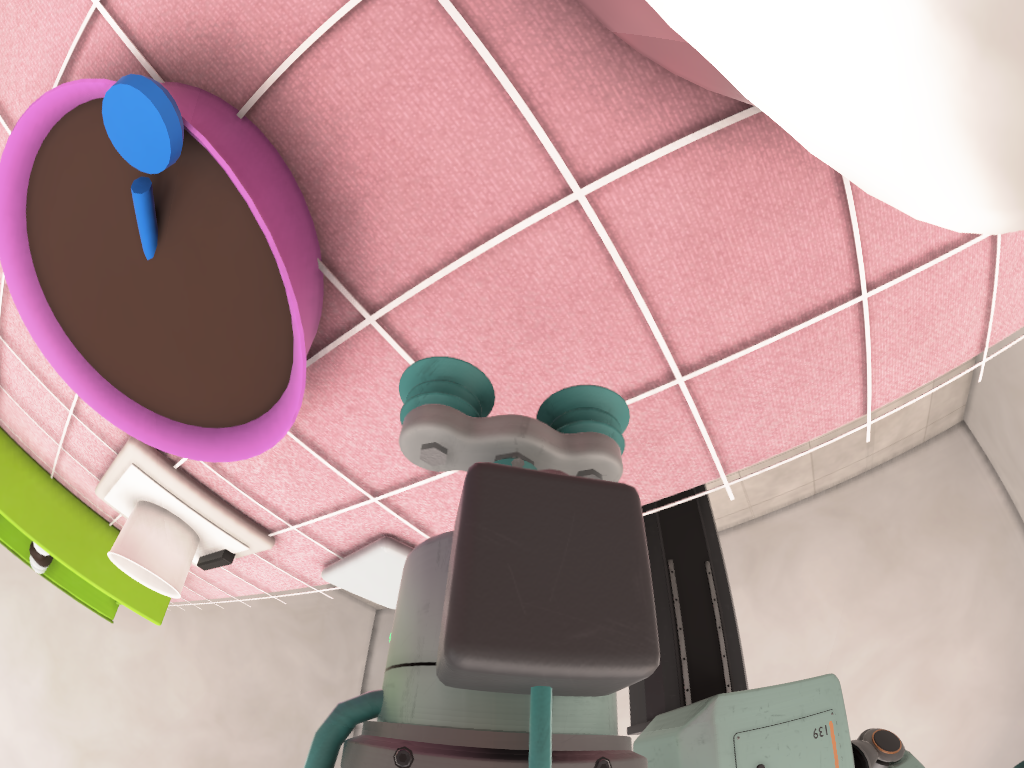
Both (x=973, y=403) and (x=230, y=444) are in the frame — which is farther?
(x=973, y=403)

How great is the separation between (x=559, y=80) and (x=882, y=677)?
1.956m

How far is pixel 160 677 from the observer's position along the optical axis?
4.382 feet

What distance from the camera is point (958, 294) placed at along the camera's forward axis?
235 millimetres

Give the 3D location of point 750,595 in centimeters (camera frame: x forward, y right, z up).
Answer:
(156.5, 98.8, -87.6)

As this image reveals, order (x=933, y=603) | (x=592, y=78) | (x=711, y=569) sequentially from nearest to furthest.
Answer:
(x=592, y=78)
(x=711, y=569)
(x=933, y=603)

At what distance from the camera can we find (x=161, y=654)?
1403 mm

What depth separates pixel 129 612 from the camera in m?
1.367

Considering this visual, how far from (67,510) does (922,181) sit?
1.068m

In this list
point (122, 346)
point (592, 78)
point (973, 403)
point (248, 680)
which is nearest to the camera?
point (592, 78)

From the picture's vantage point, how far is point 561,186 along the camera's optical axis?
225 millimetres

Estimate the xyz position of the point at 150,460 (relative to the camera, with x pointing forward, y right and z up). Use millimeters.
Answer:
(397, -410, -87)

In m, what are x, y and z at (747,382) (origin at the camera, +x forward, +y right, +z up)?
(0.309, 0.176, 0.001)

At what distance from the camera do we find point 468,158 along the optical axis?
0.711 feet

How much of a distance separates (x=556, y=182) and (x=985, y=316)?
0.399m

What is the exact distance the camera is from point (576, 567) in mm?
64

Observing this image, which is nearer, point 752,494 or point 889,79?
point 889,79

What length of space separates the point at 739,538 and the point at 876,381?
176.7cm

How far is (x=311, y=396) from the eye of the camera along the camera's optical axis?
338 mm

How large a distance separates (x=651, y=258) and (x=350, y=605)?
2948mm

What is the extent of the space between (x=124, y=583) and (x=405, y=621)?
0.922 m

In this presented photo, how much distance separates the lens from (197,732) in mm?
1328

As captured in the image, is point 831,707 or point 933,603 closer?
point 831,707
